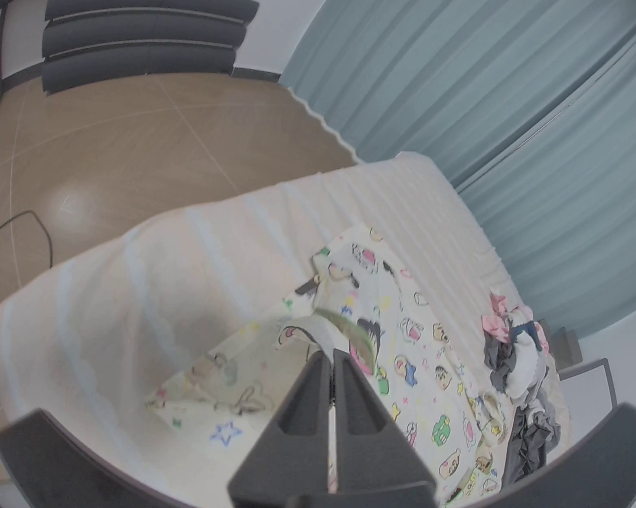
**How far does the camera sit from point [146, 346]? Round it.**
about 13 centimeters

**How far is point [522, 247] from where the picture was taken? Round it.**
about 104 centimeters

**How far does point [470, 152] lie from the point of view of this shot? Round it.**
about 101 centimeters

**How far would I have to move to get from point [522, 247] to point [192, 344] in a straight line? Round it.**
about 171 centimeters

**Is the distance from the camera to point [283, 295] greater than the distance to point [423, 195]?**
no

